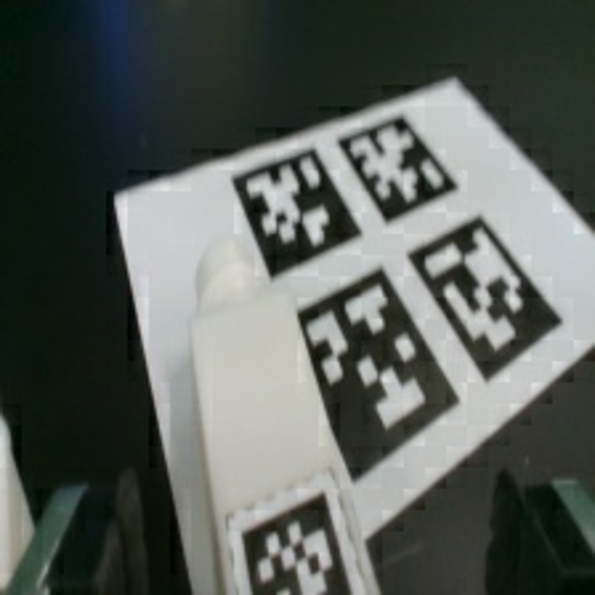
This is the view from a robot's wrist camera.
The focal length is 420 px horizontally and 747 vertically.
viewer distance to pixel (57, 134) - 0.209 m
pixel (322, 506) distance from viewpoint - 0.096 m
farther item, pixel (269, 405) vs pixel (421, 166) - pixel (421, 166)
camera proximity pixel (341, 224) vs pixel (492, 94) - pixel (341, 224)
